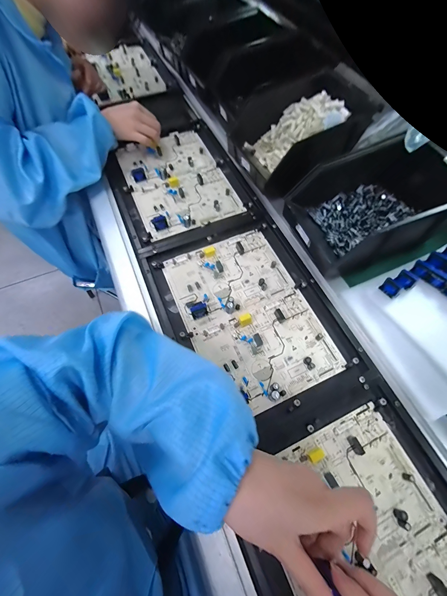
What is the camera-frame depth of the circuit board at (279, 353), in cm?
37.9
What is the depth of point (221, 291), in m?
0.43
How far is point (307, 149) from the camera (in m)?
0.42
